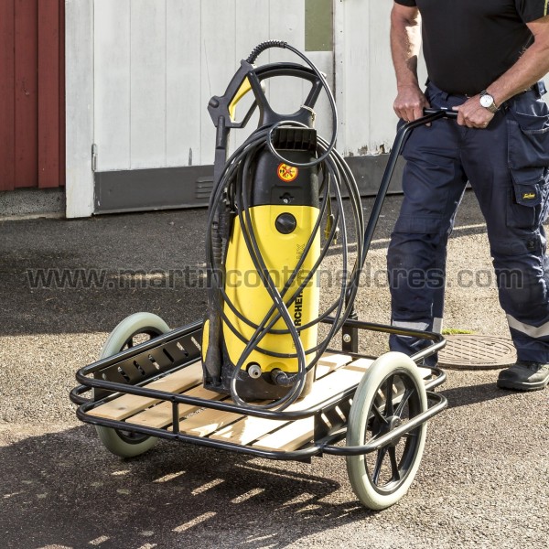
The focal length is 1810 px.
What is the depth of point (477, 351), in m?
8.760
